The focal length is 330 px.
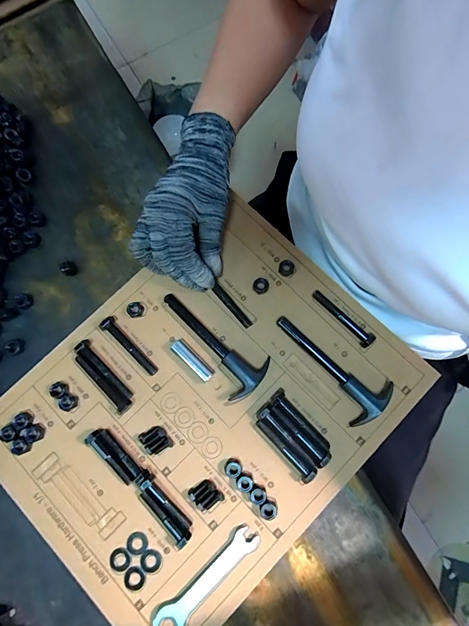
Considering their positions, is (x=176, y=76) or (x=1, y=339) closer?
(x=1, y=339)

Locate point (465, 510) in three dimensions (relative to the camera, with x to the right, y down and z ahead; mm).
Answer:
(709, 604, 1021)

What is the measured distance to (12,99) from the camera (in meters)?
0.407

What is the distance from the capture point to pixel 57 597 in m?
0.311

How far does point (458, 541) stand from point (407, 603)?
0.932m

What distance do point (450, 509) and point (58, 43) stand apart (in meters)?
1.438

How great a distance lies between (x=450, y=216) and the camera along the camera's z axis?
20.0 cm

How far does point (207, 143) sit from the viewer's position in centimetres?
31.7

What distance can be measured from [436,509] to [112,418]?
1.154 m

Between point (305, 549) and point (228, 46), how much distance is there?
1.635 feet

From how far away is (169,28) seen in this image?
51.88 inches

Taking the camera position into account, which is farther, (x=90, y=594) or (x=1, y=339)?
(x=1, y=339)

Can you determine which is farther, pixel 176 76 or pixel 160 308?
pixel 176 76

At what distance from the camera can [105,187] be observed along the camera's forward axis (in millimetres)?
387

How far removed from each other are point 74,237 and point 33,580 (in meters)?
0.342

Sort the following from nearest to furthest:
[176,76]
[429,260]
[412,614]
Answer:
[429,260] → [412,614] → [176,76]

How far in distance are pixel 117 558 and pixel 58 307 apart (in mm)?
255

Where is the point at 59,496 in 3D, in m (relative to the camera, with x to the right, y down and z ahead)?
(-0.169, 0.178, 0.322)

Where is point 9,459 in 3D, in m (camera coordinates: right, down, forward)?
(-0.222, 0.145, 0.328)

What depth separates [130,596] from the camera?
305mm

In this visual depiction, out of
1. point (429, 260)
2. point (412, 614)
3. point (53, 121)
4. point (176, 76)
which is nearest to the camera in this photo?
point (429, 260)

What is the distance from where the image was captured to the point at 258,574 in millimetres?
308

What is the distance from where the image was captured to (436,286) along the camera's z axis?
0.746ft
